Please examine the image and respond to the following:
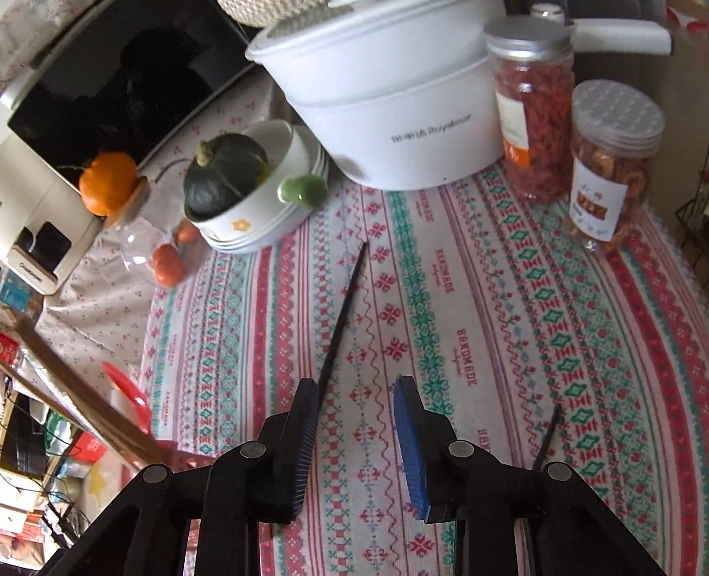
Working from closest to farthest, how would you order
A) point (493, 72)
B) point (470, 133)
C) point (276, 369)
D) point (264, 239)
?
point (493, 72) < point (470, 133) < point (276, 369) < point (264, 239)

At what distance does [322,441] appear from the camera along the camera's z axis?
0.229 m

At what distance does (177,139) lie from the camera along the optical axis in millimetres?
432

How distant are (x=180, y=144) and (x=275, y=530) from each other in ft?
1.792

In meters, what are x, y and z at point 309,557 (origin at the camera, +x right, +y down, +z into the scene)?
(-0.034, 0.195, 0.185)

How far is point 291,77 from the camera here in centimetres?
20.6

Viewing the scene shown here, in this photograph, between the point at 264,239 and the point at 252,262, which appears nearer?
the point at 264,239

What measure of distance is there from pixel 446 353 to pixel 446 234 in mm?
104

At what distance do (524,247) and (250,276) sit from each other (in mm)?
271

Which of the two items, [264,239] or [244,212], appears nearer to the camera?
[244,212]

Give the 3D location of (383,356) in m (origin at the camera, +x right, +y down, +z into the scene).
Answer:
(0.021, 0.044, 0.242)

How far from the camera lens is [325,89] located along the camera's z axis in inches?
8.01

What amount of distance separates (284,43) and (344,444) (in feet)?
0.954

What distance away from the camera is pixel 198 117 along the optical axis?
1.419ft

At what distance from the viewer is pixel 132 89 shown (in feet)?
1.022

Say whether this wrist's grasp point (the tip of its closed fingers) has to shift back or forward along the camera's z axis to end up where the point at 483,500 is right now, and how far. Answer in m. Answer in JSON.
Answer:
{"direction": "back", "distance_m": 0.071}

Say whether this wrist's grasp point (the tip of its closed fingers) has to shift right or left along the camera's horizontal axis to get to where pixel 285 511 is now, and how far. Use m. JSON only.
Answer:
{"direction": "left", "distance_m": 0.017}

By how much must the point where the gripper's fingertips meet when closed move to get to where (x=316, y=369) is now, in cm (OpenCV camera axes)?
(-3.3, 2.2, 13.0)

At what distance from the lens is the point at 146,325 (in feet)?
1.967

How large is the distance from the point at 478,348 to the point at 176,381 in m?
0.312

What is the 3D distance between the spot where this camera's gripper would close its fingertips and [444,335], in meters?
0.118

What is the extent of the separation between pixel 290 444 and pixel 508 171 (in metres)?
0.265

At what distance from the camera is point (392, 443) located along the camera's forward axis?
0.209m

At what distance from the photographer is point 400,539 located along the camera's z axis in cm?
17.2

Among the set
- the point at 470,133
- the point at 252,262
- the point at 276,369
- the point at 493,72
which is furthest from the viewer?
the point at 252,262

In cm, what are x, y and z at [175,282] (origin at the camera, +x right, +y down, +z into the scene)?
(-24.5, -2.2, 39.5)

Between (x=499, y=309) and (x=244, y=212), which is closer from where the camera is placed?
(x=499, y=309)
